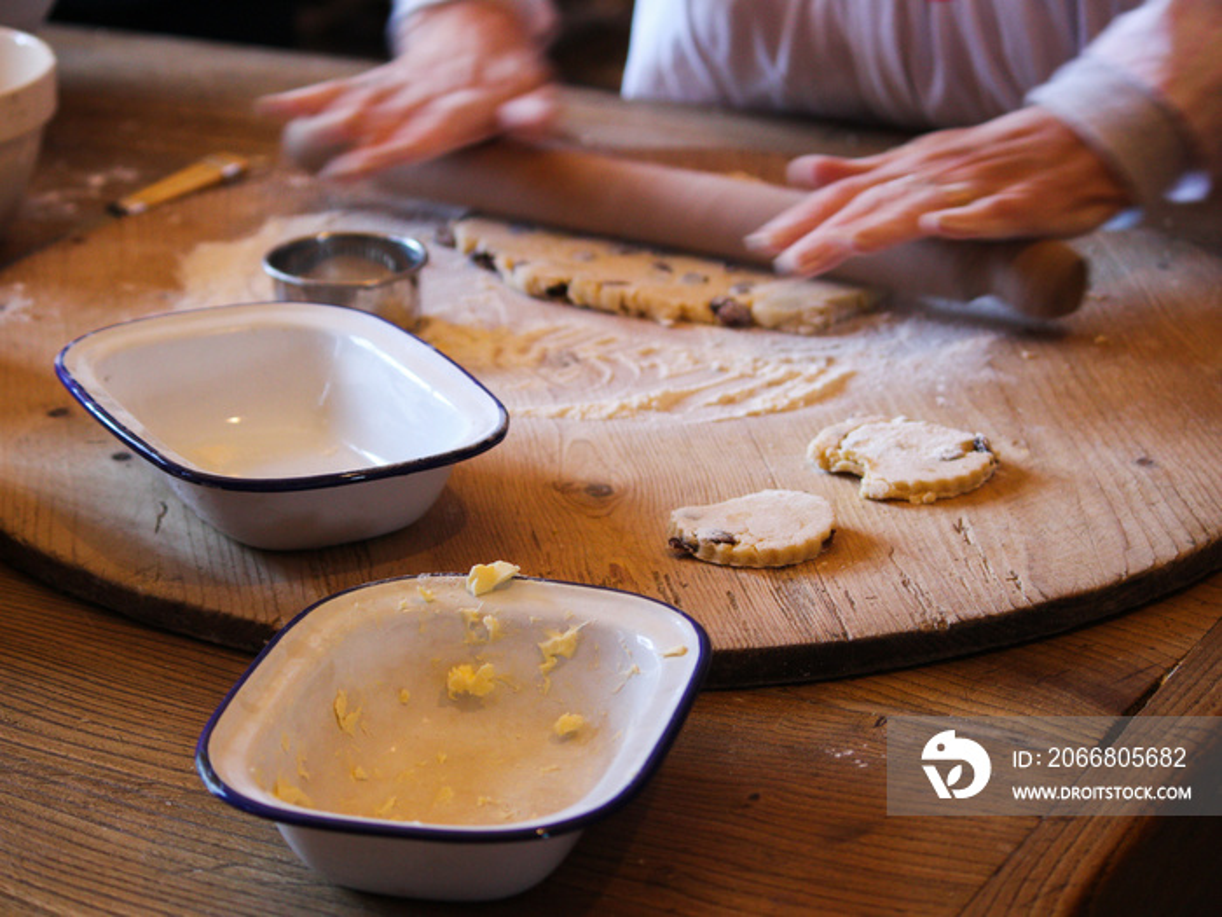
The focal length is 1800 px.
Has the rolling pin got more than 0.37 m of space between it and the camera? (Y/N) Y
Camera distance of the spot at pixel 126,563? about 0.689 m
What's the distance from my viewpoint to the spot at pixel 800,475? about 0.745 m
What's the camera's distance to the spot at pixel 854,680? about 0.656 m
